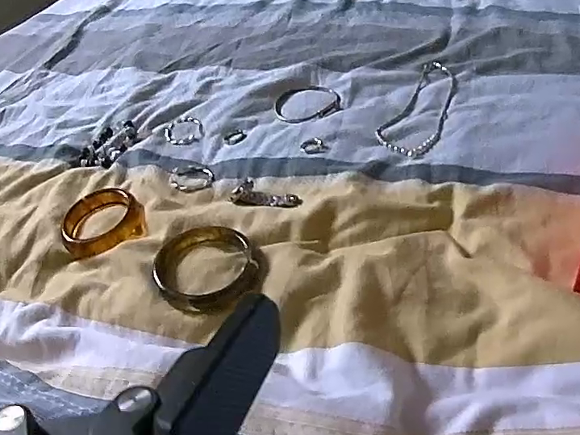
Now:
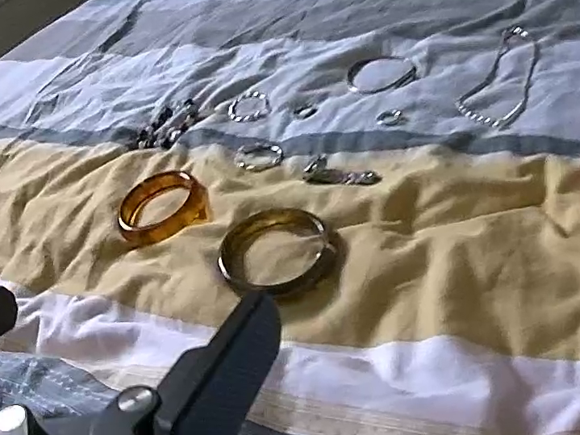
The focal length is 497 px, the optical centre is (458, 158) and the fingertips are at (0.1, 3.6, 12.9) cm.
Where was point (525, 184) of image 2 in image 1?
[433, 209]
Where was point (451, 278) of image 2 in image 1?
[360, 293]
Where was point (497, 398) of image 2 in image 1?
[400, 400]
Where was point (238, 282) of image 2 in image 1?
[171, 292]
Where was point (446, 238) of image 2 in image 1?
[357, 257]
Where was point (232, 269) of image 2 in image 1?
[166, 280]
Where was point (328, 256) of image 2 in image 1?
[251, 271]
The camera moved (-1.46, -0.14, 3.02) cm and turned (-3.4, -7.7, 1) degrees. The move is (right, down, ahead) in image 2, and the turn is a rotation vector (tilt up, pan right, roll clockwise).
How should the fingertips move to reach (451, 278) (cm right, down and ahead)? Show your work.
In image 1: (360, 293)
Lens distortion: too large to triangulate
Depth by eye ≈ 27.2 cm
Right of the camera = (x − centre x) × depth ÷ focal length = (451 − 458) × 27.2 ÷ 497 = -0.4 cm
Down from the camera = (y − centre y) × depth ÷ focal length = (278 − 158) × 27.2 ÷ 497 = 6.6 cm
Offset = (right, down, depth) − fingertips = (-0.4, 6.6, 27.2) − (0.1, 3.6, 12.9) = (-0.5, 3.0, 14.3) cm
If I closed now, would that point be between the fingertips? no
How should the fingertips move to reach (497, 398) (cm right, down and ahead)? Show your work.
In image 1: (400, 400)
Lens distortion: noticeable, but triangulation still works here
With the camera's turn undone = (400, 400) rotated by (3.4, 7.7, -1) degrees = (472, 364)
Disparity in y = 364 − 398 = -34 px
Pixels from centre = 364 − 158 = 206 px
Depth = (focal length × move down − pixels from centre × move ahead) ÷ disparity = (497 × (-0.14) − 206 × 3.02) ÷ (-34) = (-69.58 − 622.12) ÷ (-34) = -691.7 ÷ (-34) = 20.3 cm
Right of the camera ≈ 1.7 cm
Down from the camera ≈ 10.7 cm
Offset = (right, down, depth) − fingertips = (1.7, 10.7, 20.3) − (0.1, 3.6, 12.9) = (1.6, 7.1, 7.4) cm
If I closed now, would that point be between the fingertips? no
